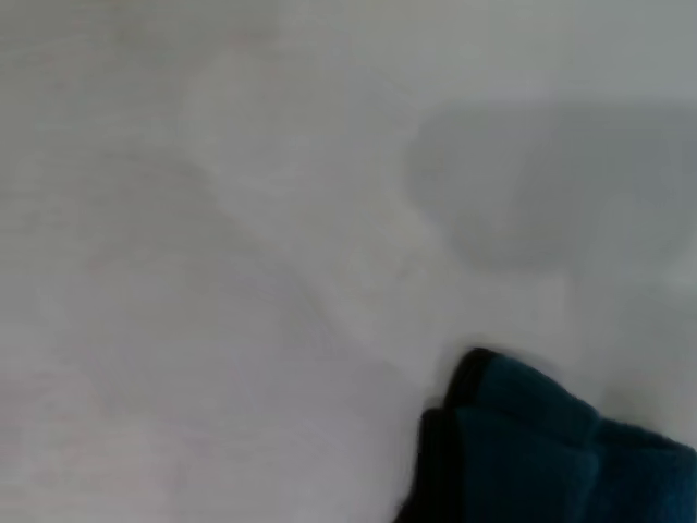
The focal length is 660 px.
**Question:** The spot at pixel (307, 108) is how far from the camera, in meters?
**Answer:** Approximately 0.22 m.

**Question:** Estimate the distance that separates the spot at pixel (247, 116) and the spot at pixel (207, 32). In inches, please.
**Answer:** About 1 in.

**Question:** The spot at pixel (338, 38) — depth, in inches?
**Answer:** Maybe 9 in.

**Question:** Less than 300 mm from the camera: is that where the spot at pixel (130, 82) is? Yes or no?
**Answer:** Yes

